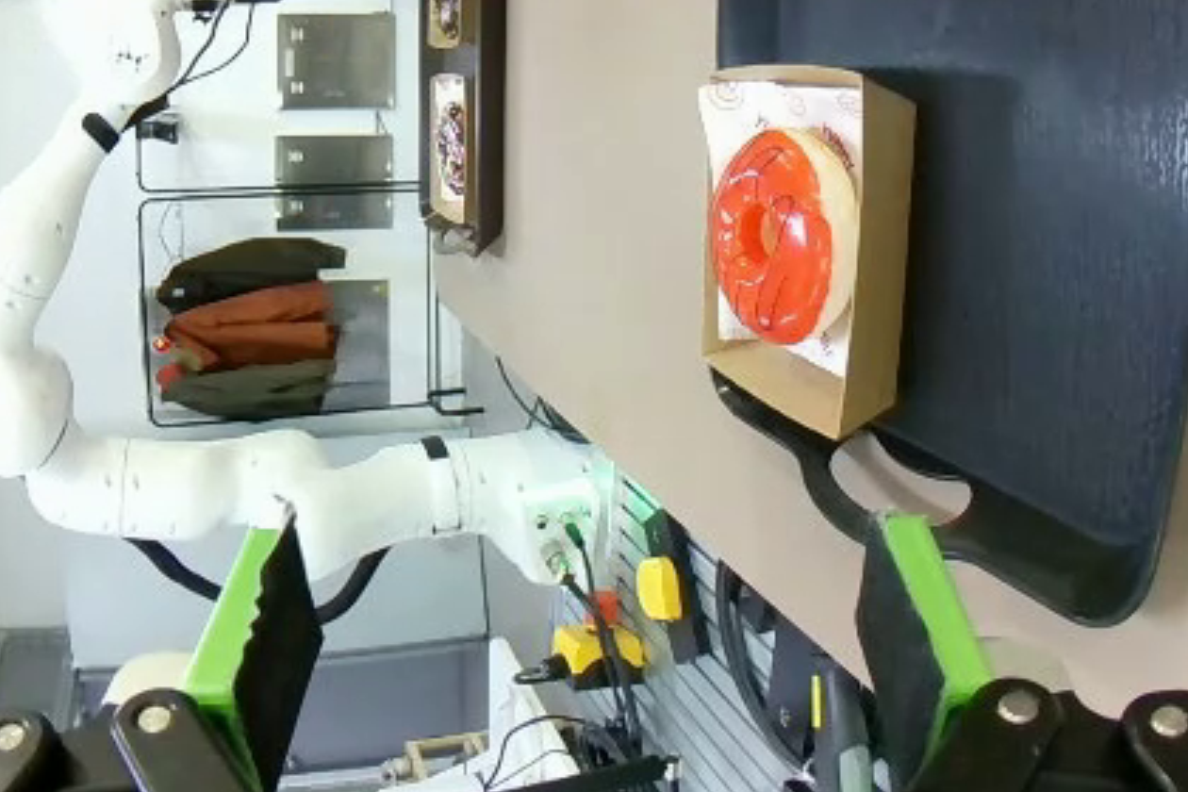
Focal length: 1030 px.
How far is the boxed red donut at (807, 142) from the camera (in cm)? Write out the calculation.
True span ≈ 15.2 cm
Edges: (787, 414), (810, 67)
Apparent span = √((810 − 787)² + (414 − 67)²) = 348 px
Distance from the camera = focal length × true span ÷ apparent span = 1030 × 15.2 ÷ 348 = 45.0 cm
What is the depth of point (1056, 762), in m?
0.09
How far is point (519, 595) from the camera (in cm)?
417.5
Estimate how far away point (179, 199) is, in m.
4.12
